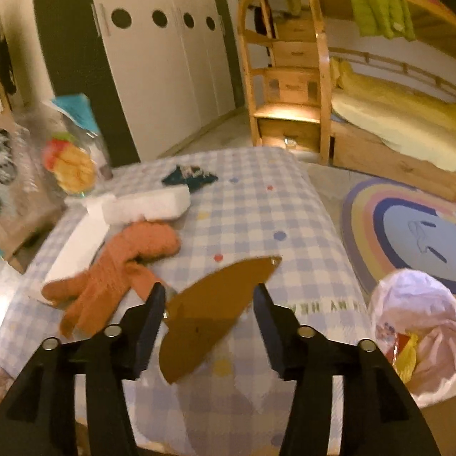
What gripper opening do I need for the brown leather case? About 5.0 centimeters
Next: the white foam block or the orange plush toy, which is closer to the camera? The orange plush toy
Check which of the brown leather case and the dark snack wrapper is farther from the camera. The dark snack wrapper
